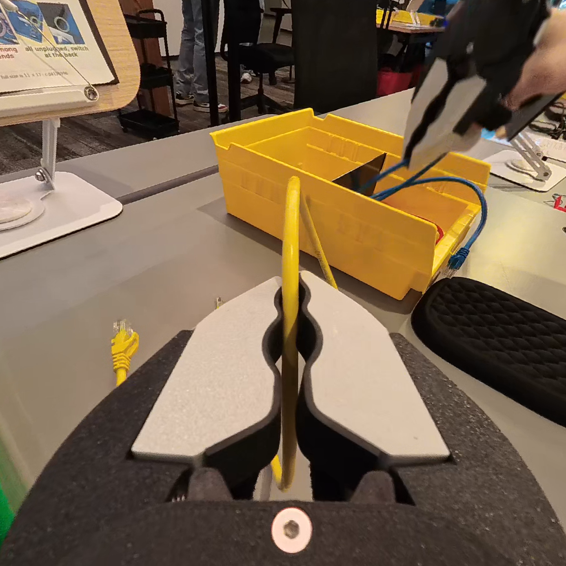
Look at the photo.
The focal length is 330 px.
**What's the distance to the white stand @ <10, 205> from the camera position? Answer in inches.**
about 16.3in

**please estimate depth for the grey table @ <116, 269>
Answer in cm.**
about 35.9cm

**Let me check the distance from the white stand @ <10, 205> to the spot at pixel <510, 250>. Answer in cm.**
about 65.1cm

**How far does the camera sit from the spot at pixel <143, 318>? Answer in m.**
about 0.309m

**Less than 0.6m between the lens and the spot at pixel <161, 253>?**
yes

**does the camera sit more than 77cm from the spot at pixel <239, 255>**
no

